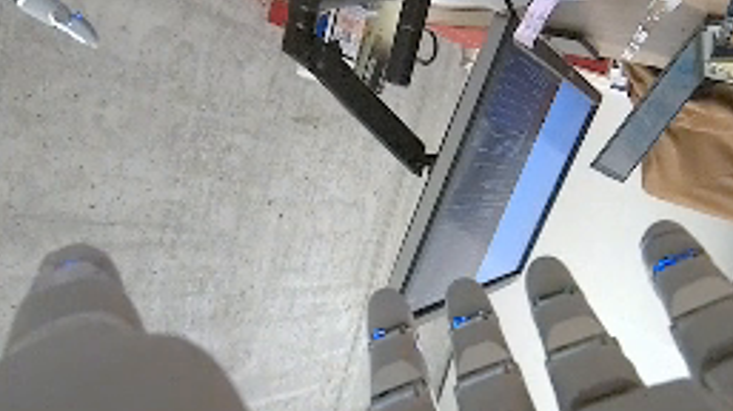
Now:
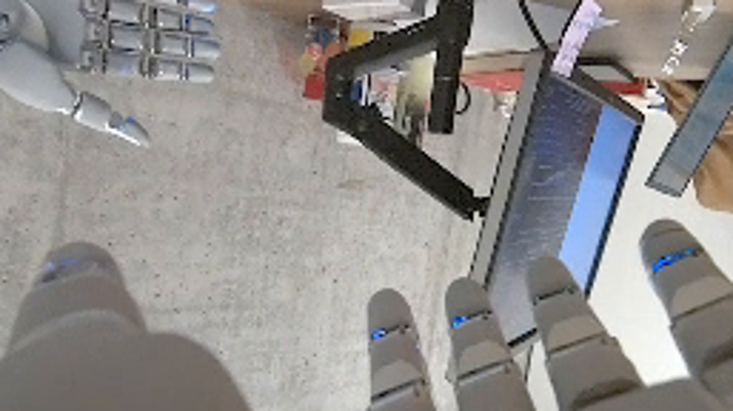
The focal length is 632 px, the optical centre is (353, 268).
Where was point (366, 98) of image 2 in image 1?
[330, 33]
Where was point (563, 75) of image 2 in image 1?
[525, 45]
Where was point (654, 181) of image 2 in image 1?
[601, 162]
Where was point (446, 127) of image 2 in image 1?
[405, 76]
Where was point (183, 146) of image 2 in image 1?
[134, 54]
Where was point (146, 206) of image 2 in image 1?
[88, 112]
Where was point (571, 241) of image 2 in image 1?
[513, 210]
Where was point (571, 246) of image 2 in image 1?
[513, 215]
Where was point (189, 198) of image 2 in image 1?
[135, 109]
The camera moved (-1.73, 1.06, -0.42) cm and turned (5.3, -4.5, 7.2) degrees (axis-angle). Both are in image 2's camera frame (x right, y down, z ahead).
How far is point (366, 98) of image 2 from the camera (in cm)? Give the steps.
Same point in image 1: (330, 33)
Lens distortion: small, but non-square pixels can throw off triangulation
Depth: about 119.6 cm
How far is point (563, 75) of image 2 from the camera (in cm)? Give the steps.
Same point in image 1: (525, 45)
Lens distortion: small, but non-square pixels can throw off triangulation
Depth: about 73.8 cm
